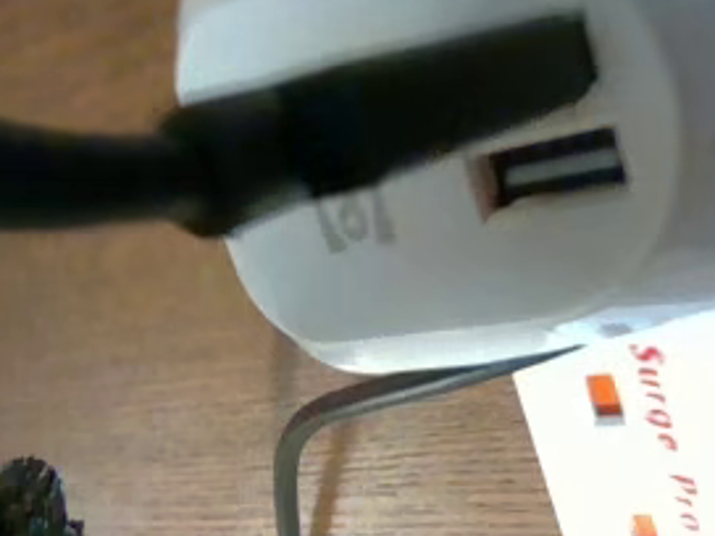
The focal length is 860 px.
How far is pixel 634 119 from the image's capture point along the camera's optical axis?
65 mm

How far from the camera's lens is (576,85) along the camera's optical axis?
0.205ft

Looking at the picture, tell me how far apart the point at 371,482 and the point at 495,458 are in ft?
0.101

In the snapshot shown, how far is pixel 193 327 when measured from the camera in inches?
7.58

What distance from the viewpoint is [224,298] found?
185 millimetres

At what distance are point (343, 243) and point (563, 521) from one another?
2.62 inches

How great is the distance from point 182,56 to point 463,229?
0.117 ft

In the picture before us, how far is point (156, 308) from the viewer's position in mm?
196

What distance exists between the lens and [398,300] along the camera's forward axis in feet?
0.279

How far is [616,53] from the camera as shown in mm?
63

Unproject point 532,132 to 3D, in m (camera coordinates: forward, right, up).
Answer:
(0.069, 0.015, 0.011)

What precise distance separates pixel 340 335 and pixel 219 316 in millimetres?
100

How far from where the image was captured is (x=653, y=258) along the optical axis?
0.069m

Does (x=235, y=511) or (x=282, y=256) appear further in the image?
(x=235, y=511)

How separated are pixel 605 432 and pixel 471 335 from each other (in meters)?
0.045

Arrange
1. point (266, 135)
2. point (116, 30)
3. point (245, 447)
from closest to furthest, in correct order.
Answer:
point (266, 135)
point (116, 30)
point (245, 447)

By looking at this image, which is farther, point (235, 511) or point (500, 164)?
point (235, 511)

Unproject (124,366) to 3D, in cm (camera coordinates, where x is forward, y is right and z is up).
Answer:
(21.0, -5.3, -2.2)

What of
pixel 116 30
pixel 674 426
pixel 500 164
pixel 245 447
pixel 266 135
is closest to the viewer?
pixel 266 135

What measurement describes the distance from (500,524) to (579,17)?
0.414 feet

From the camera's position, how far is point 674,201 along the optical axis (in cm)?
6.6

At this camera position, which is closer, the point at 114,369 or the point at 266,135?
the point at 266,135

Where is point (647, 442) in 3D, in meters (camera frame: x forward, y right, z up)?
(0.115, 0.040, -0.024)
